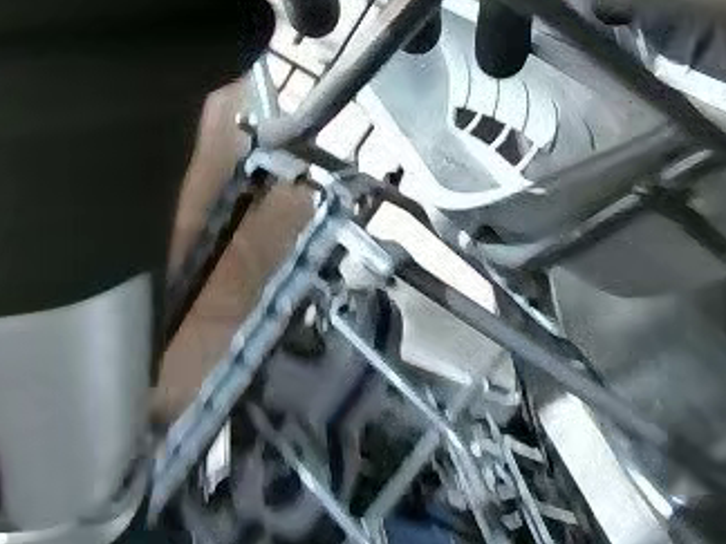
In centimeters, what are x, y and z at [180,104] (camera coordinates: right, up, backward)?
(-1.5, 1.4, -6.0)

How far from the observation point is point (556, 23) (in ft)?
0.34

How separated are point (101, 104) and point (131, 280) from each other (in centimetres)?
2.0

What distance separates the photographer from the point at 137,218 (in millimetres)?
66

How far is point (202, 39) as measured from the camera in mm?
57

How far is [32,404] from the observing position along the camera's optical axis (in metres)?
0.07

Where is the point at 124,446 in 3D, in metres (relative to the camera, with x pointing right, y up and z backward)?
(-0.026, -0.019, -0.083)

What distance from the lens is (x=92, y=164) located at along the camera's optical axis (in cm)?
5.9

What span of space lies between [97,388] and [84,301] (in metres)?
0.01

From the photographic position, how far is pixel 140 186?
0.208ft

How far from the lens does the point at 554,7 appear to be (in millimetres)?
97

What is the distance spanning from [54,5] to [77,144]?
0.037 ft

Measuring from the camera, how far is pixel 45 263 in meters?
0.06

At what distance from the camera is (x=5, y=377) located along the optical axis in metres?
0.07

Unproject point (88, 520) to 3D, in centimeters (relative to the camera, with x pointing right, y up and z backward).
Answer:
(-3.1, -2.8, -8.8)
